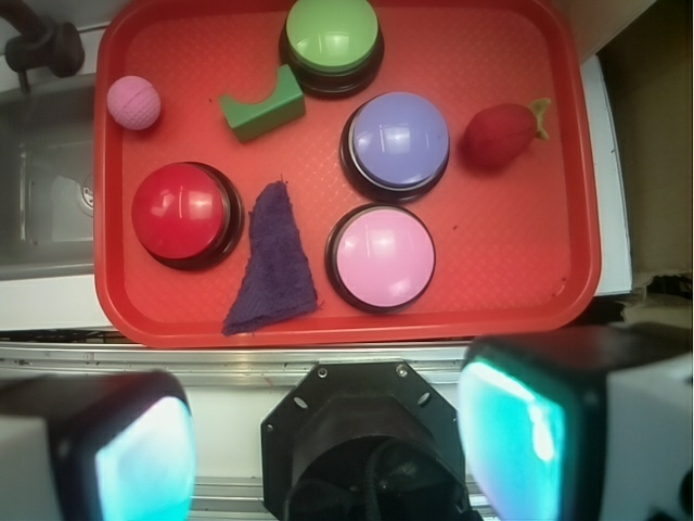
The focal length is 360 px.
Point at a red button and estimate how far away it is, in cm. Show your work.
Pixel: (179, 210)
Edge pixels: (131, 216), (240, 216)
Size in the image = 240 - 131 = 109 px
Physical size ~ 8.3 cm
Distance = focal length * physical size / size in the image = 360 * 8.3 / 109 = 27.4 cm
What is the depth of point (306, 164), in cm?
30.6
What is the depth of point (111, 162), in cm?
29.6
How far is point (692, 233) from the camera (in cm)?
26.0
